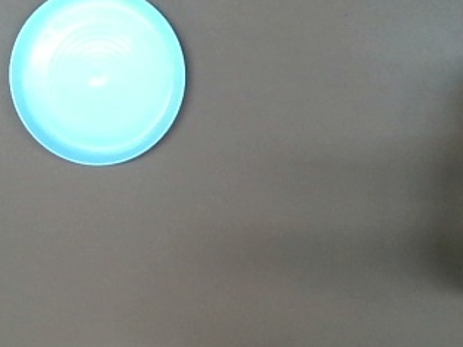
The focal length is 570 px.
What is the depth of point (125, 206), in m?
0.635
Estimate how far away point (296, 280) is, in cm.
63.6
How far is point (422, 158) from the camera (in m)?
0.606
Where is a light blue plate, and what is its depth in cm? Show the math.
Location: (96, 61)
Edge pixels: (9, 75), (184, 75)
Size in the image = 184 - 9 = 175 px
True size ~ 18.4 cm
Distance from the camera = focal length * true size / size in the image = 570 * 18.4 / 175 = 59.9 cm
